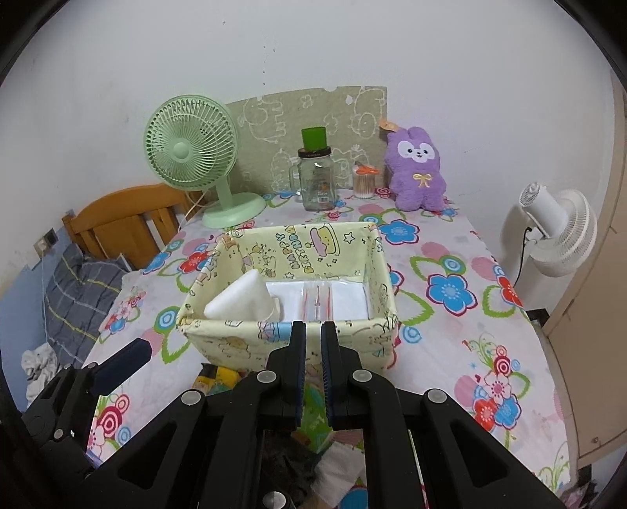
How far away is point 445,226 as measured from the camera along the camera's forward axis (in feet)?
1.436

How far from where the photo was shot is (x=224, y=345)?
205mm

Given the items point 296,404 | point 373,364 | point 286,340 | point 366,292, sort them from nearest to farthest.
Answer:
point 296,404 → point 286,340 → point 373,364 → point 366,292

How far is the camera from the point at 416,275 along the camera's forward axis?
0.342m

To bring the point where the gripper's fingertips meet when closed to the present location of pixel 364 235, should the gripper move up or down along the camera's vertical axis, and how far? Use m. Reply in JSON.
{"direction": "up", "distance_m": 0.077}

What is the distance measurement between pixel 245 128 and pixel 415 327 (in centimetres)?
61.1

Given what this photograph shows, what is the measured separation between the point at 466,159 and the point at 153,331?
822mm

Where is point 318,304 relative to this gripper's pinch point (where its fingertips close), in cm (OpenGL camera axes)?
(0.8, -1.0, -17.7)

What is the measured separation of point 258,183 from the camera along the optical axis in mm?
655

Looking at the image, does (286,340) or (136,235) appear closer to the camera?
(286,340)

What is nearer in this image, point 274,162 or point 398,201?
point 398,201

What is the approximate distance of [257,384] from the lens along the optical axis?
0.242ft

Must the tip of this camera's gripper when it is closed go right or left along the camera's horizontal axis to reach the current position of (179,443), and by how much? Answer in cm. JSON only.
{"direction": "left", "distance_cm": 3.6}

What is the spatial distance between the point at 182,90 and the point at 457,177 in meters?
0.822

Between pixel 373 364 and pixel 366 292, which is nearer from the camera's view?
pixel 373 364

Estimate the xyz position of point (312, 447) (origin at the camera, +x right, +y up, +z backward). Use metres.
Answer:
(0.001, -0.153, -0.164)

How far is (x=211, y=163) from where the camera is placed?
41.1cm

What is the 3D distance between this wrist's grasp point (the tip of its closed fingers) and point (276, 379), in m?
0.055

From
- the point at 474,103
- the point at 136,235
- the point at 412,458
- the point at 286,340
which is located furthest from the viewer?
the point at 136,235

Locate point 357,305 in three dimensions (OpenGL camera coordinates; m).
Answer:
(0.058, -0.047, -0.299)

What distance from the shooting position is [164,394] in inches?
9.03

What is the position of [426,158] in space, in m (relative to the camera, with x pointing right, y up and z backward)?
(0.259, 0.248, -0.460)

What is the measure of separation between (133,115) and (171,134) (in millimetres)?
407

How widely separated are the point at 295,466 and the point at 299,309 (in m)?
0.194

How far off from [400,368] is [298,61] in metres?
0.655

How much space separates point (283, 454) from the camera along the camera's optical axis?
147 mm

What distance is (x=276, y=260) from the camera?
32.2cm
